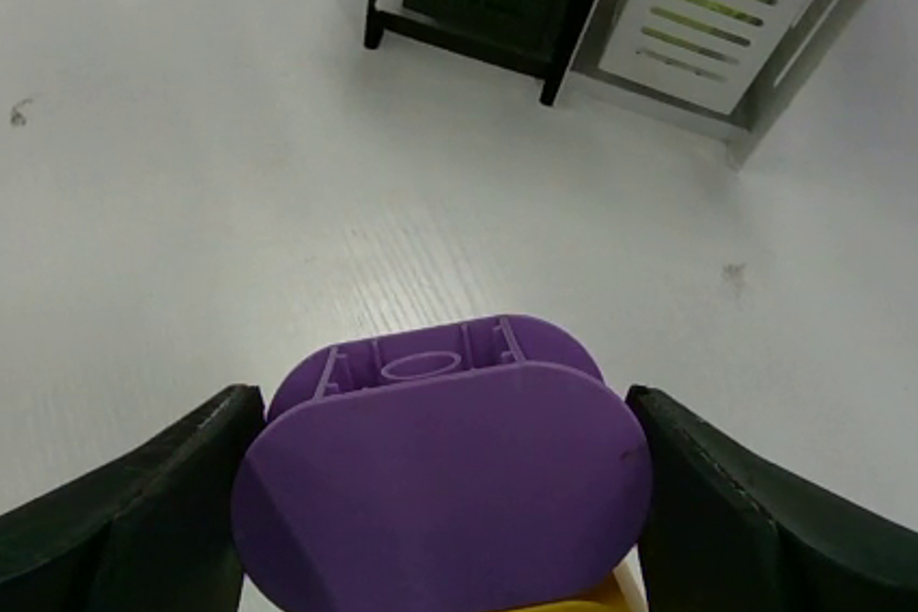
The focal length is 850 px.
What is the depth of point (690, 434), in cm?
11.5
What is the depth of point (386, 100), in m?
0.44
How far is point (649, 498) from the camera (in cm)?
12.6
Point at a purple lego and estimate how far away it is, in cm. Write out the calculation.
Pixel: (440, 473)
Edge pixels: (233, 511), (640, 437)
Size in the image = sqrt((640 - 233)^2 + (511 - 437)^2) = 414 px
Real size: about 6.1 cm
Depth = focal length * real size / size in the image = 850 * 6.1 / 414 = 12.5 cm
